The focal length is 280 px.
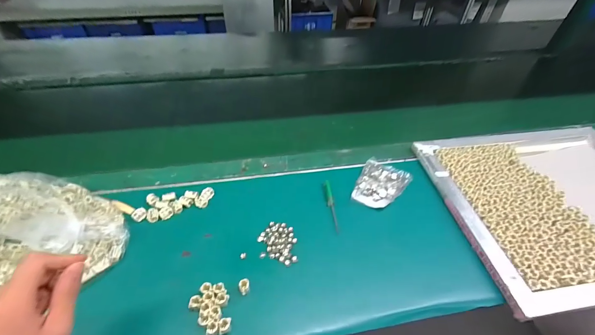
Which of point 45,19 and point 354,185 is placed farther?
point 45,19

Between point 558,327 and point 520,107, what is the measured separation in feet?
2.442

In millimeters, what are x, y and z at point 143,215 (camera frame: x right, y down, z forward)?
(-271, 85, 488)

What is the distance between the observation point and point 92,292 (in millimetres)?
406

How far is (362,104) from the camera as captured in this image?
0.906 meters

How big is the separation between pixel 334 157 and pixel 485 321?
97.3 cm

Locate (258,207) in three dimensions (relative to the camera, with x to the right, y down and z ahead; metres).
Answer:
(-0.074, 0.076, 0.522)

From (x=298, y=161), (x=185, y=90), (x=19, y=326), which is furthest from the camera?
(x=185, y=90)

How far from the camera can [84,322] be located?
392 mm

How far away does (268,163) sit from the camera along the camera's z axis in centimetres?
59.2

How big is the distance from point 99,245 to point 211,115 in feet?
1.756

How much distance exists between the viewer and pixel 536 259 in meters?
0.438

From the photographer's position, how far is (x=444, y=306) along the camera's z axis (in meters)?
0.412

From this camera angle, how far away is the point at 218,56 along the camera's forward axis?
112.9 centimetres

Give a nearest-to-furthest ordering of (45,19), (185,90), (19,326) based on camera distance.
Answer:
(19,326) < (185,90) < (45,19)

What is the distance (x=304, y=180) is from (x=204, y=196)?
0.196 meters

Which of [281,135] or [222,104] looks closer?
[281,135]

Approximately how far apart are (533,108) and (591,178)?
33.8cm

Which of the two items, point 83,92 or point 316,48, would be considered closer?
point 83,92

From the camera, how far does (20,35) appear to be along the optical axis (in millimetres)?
1639

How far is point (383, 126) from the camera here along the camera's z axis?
895mm

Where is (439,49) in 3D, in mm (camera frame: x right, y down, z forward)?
(1033, -857, 2014)

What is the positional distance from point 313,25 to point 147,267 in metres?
2.022
